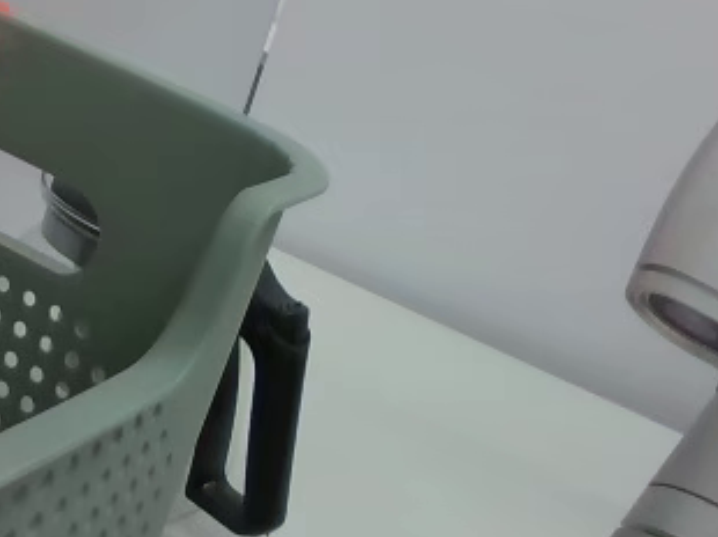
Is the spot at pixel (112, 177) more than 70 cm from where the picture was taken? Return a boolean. False
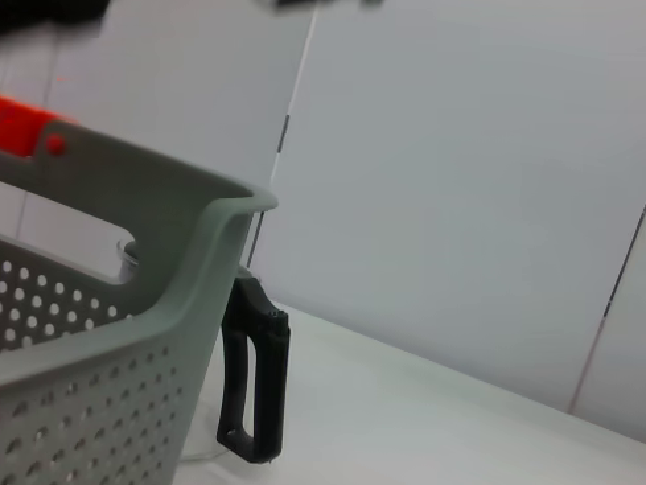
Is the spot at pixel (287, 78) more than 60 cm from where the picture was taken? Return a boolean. True
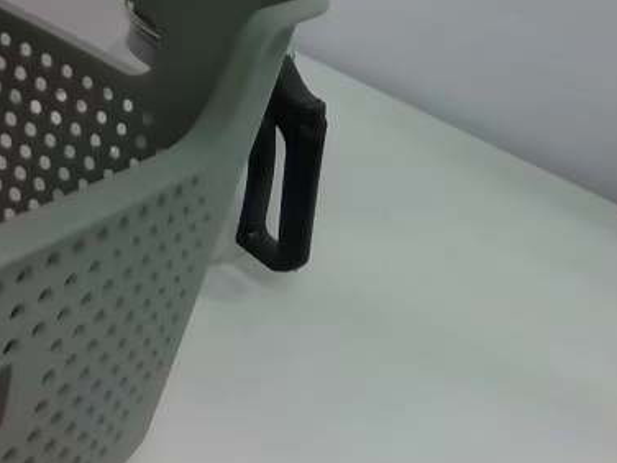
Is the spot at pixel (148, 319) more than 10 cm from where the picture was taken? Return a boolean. True
